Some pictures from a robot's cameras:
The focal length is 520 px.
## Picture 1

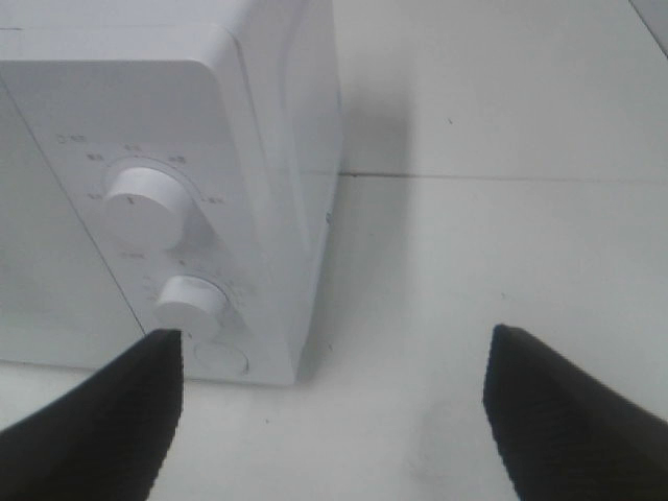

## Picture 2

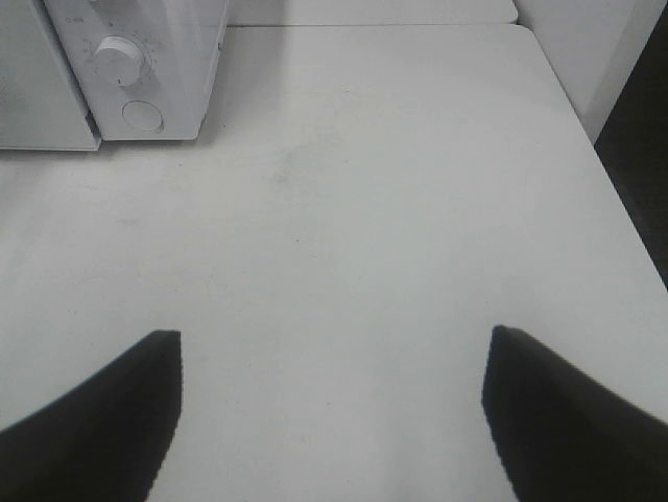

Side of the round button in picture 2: left.
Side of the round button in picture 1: left.
